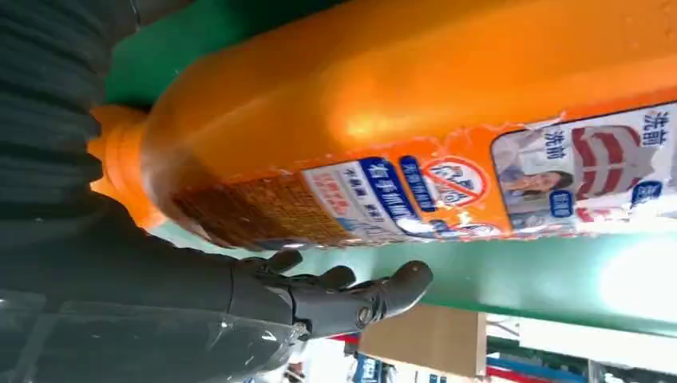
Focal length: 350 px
- What's the distance from my viewpoint to pixel [475, 360], in centimeters?
- around 57.6cm
